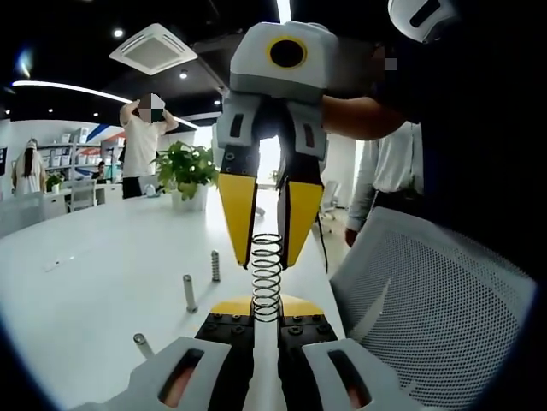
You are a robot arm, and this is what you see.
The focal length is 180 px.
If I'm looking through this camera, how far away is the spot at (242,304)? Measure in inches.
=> ~3.6 inches
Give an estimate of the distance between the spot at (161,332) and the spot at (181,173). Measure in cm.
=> ~66.8 centimeters
